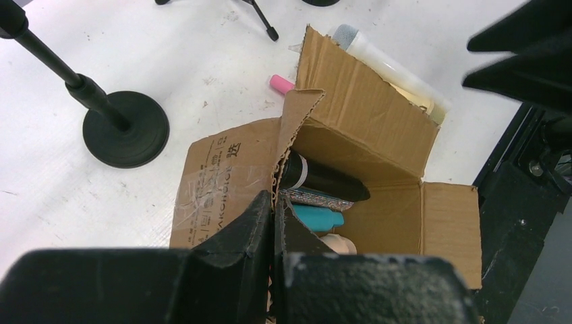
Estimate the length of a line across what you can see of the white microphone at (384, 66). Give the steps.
Real span: about 22.8 cm
Endpoints: (336, 28), (445, 113)
Apparent span = sqrt((445 - 336)^2 + (113 - 28)^2) = 138 px
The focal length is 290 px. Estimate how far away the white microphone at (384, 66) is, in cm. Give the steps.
Distance from the camera = focal length * real span / apparent span = 290 * 22.8 / 138 = 47.9 cm
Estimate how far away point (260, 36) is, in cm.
47.9
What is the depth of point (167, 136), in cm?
41.8
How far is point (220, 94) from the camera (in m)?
0.447
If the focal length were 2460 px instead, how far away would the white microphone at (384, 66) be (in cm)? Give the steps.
Distance from the camera = focal length * real span / apparent span = 2460 * 22.8 / 138 = 406.4 cm
